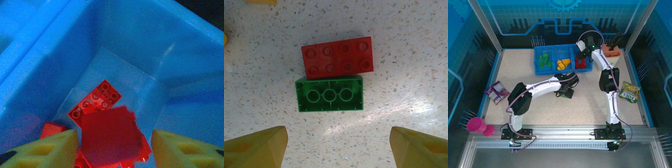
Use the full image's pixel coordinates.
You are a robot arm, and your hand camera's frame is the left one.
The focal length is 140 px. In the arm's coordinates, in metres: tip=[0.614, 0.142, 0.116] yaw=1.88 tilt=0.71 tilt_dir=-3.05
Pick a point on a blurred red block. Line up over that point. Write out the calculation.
Blurred red block: pixel (108, 134)
Going straight down, the gripper lands at: (112, 134)
Gap right in the picture ≈ -0.003 m
Gap up in the picture ≈ 0.000 m
Picture right, in the arm's axes = (cos(yaw), sin(yaw)) = (cos(1.88), sin(1.88)) = (-0.304, 0.953)
Picture up, in the arm's axes = (-sin(yaw), cos(yaw)) = (-0.953, -0.304)
Move = gap right * picture right + gap up * picture up = -0.003 * (-0.304, 0.953) + 0.000 * (-0.953, -0.304) = (0.001, -0.003) m
Target = tip + move = (0.614, 0.142) + (0.001, -0.003) = (0.615, 0.139) m
Length of the move = sqrt(0.001^2 + (-0.003)^2) = 0.003 m
Lined up to begin with (within 0.02 m)? 0.003 < 0.02, so yes
